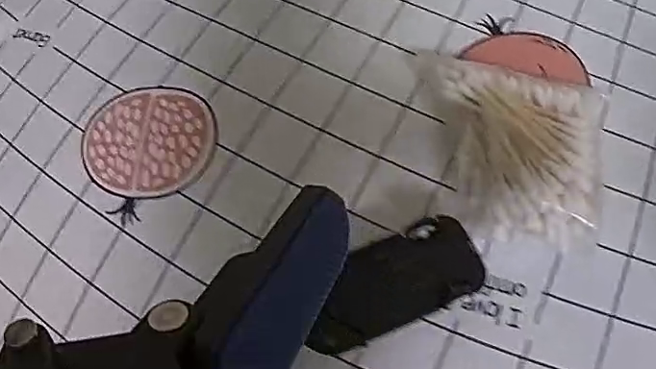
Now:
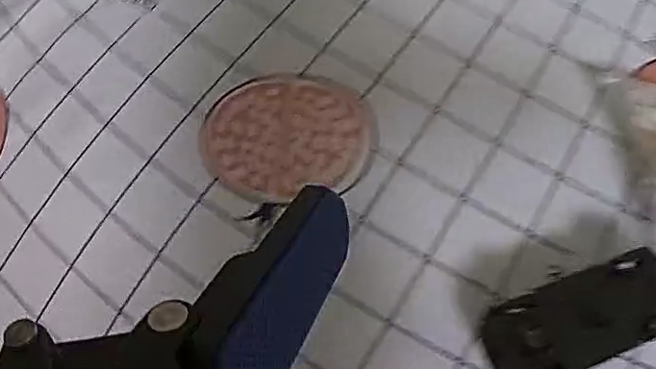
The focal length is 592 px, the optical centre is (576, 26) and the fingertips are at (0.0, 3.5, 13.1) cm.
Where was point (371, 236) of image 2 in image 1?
[212, 222]
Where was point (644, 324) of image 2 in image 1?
[445, 288]
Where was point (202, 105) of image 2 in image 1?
[81, 120]
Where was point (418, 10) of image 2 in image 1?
[261, 17]
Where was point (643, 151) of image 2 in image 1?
[451, 125]
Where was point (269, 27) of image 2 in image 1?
[136, 47]
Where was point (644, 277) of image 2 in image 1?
[446, 243]
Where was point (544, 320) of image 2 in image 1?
[345, 287]
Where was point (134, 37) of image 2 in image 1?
[31, 70]
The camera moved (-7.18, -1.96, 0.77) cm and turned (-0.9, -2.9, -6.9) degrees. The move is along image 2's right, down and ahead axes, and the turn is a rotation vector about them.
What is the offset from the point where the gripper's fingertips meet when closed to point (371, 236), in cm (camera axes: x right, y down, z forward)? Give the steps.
In image 1: (212, 222)
Lens distortion: too large to triangulate
Depth by eye ≈ 20.3 cm
Right of the camera ≈ -7.7 cm
Down from the camera ≈ 7.9 cm
From the fingertips = (right, down, depth) - fingertips = (-7.7, 7.9, 20.3) - (0.0, 3.5, 13.1) = (-7.7, 4.4, 7.2) cm
Would the fingertips close on that exact spot? no
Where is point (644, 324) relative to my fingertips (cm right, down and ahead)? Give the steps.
In image 1: (445, 288)
Lens distortion: too large to triangulate
Depth by eye ≈ 18.7 cm
Right of the camera ≈ 2.4 cm
Down from the camera ≈ 10.4 cm
From the fingertips = (right, down, depth) - fingertips = (2.4, 10.4, 18.7) - (0.0, 3.5, 13.1) = (2.4, 6.9, 5.6) cm
Would the fingertips close on that exact spot? no
